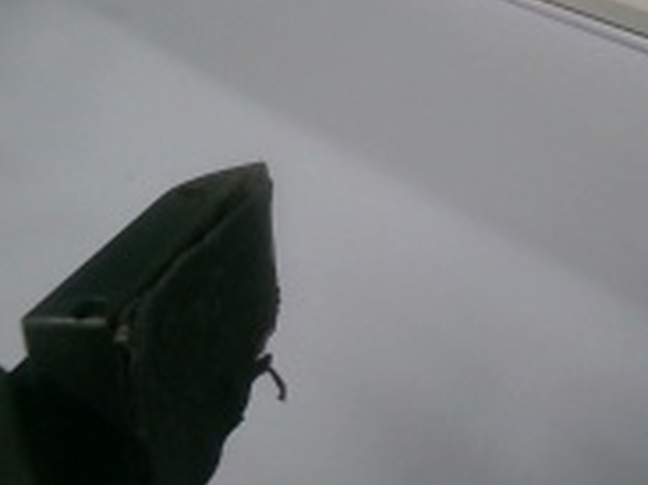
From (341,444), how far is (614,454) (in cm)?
5.7

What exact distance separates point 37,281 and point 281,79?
0.092 m

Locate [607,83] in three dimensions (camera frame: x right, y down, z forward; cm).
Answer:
(8.4, -4.7, 21.7)

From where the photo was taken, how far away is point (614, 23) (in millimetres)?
223

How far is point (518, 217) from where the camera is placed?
0.639 feet

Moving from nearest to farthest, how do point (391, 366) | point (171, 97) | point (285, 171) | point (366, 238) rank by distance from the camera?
point (391, 366)
point (366, 238)
point (285, 171)
point (171, 97)

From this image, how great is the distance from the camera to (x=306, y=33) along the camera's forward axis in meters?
0.266

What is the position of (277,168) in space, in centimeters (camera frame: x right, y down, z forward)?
(-1.2, -2.2, 22.8)

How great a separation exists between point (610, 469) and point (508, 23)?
5.98 inches

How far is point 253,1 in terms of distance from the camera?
0.939ft

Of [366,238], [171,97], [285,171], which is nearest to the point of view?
[366,238]

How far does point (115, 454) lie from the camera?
0.244 ft

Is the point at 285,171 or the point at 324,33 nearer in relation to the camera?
the point at 285,171

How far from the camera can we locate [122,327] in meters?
0.071

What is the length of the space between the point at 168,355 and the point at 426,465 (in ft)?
0.324

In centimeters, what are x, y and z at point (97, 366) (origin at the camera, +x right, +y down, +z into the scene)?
(-1.8, 1.0, 7.2)

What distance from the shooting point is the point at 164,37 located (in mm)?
284

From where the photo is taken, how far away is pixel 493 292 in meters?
0.183

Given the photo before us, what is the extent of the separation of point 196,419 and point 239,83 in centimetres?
19.0

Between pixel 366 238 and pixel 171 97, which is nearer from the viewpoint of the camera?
pixel 366 238

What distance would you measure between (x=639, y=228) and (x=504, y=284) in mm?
37

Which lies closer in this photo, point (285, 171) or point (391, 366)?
point (391, 366)

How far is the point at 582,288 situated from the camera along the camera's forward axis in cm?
17.7
